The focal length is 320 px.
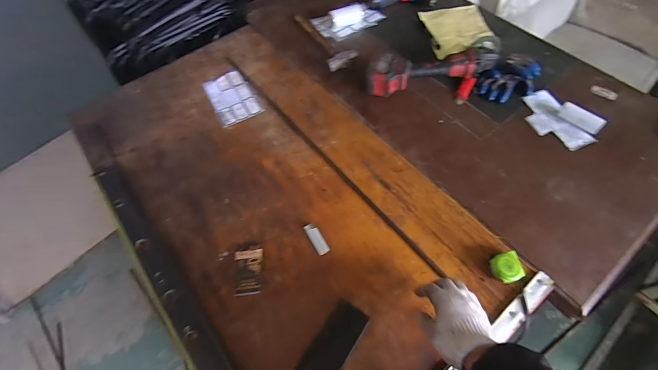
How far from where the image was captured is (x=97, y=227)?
168.0cm

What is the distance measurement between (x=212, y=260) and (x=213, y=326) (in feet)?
0.506

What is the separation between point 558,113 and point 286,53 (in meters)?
0.824

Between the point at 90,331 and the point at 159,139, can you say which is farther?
the point at 90,331

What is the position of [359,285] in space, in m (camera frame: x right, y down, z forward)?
(0.065, 0.209, 0.668)

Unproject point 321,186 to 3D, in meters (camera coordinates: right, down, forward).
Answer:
(-0.017, 0.003, 0.808)

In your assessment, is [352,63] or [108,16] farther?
[108,16]

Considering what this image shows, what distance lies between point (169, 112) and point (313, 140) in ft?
1.446

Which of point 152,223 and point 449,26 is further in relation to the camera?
point 449,26

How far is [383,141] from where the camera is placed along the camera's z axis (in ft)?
2.819

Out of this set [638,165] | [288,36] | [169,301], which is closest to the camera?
[169,301]

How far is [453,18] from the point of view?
3.679 ft

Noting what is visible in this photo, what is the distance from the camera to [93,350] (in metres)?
1.325

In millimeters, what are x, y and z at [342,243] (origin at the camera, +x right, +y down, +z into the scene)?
(30, 131, 718)

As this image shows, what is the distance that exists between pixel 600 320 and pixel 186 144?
1663mm

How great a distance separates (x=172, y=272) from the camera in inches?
27.65

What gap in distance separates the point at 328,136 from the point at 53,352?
1.447 metres

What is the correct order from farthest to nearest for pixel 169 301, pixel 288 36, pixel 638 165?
1. pixel 288 36
2. pixel 638 165
3. pixel 169 301

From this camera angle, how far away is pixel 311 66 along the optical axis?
1.015 m

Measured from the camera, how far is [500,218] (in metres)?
0.726

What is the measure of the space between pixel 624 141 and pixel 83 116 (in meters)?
1.496

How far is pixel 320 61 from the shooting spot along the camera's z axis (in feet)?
3.344

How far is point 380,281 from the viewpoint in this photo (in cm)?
66.9
